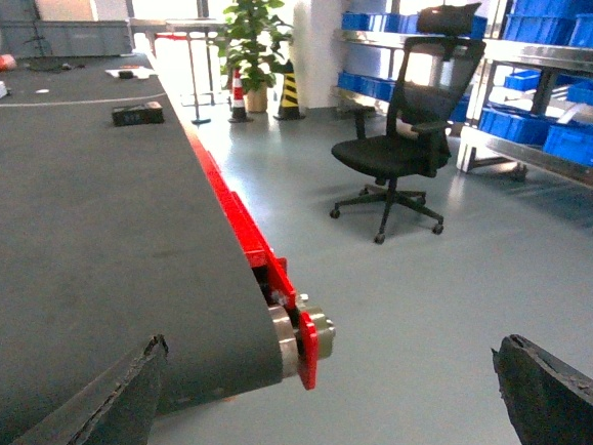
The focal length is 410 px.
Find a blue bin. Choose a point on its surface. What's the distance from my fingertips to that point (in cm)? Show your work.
Where the fingertips would meet: pixel (328, 348), depth ≈ 10.1 cm
Blue bin: pixel (526, 30), depth ≈ 239.7 cm
Ahead = object depth - fingertip depth = 239.7 - 10.1 = 229.6 cm
Right of the fingertips ≈ 136.8 cm
Down from the fingertips ≈ -134.5 cm
Straight-line distance = √(ahead² + right² + down²) = √(229.6² + 136.8² + (-134.5)²) = 299.2 cm
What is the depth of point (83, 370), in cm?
39.0
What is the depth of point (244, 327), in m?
0.447
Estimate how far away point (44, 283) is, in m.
0.502
